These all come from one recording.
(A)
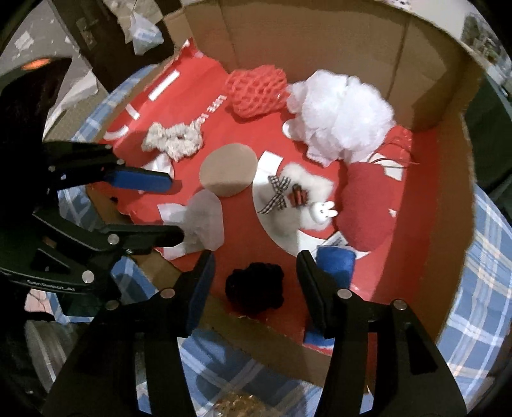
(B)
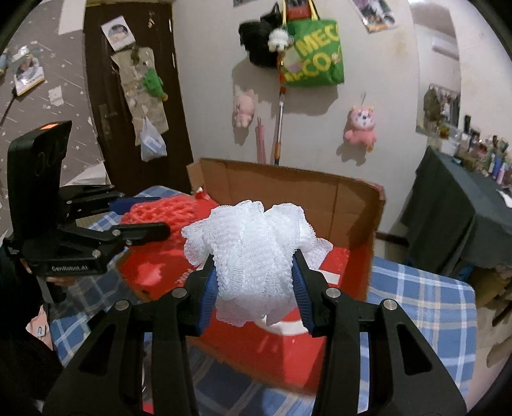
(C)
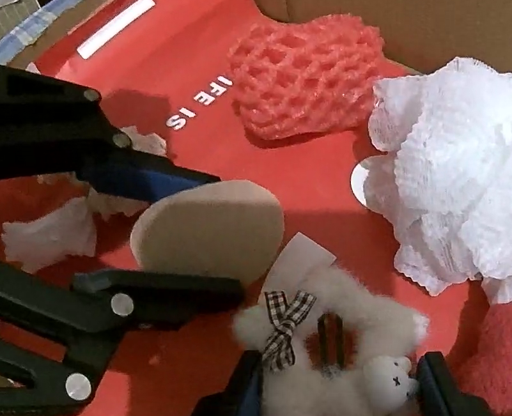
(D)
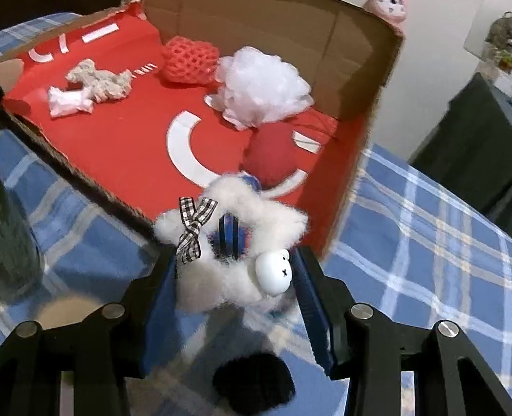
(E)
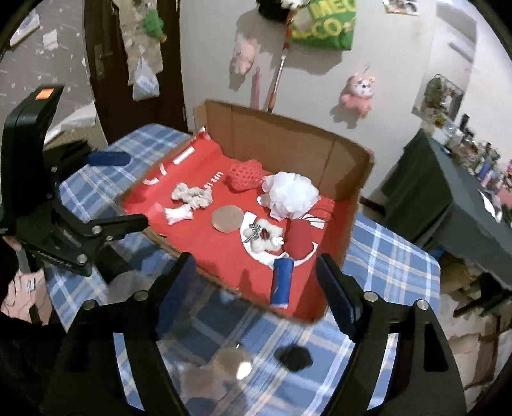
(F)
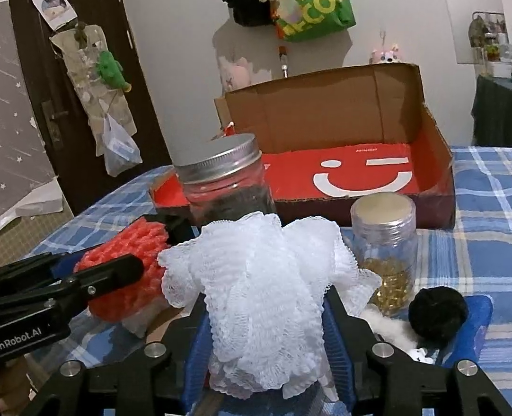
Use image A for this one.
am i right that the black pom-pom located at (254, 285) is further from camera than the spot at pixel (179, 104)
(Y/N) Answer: N
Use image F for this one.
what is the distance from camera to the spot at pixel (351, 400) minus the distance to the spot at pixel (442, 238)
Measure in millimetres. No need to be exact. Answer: around -167 mm
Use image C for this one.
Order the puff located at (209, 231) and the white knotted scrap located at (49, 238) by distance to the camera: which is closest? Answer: the puff
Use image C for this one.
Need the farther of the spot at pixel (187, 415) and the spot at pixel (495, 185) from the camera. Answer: the spot at pixel (187, 415)
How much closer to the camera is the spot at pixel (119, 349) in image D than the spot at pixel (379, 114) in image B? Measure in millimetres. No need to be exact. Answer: 783 mm
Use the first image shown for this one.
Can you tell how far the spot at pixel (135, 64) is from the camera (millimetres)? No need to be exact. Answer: around 889 mm
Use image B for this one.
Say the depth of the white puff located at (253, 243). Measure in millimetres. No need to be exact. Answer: around 100 mm
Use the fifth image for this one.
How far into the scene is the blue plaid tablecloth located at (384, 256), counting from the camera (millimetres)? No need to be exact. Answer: around 309 mm
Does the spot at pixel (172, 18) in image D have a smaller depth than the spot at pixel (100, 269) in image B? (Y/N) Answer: N
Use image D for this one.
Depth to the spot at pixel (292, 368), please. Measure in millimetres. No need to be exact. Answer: around 167 mm
